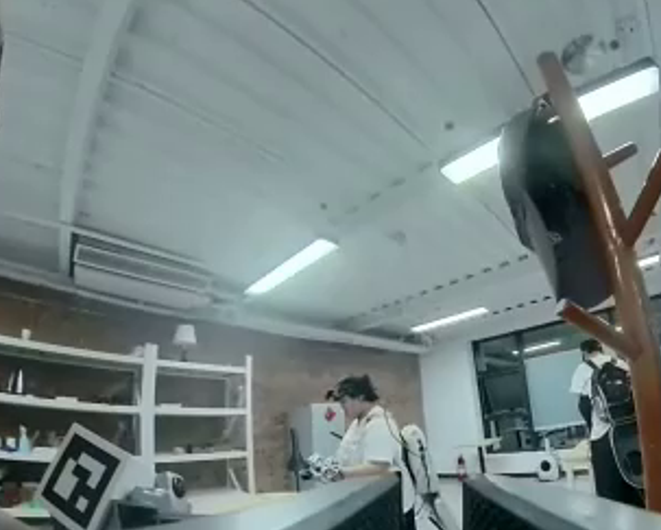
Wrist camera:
pixel (559, 380) depth value: 3.98 metres
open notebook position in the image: not in frame
pixel of the garment: (553, 199)
camera-to-pixel (443, 214) distance: 2.69 metres
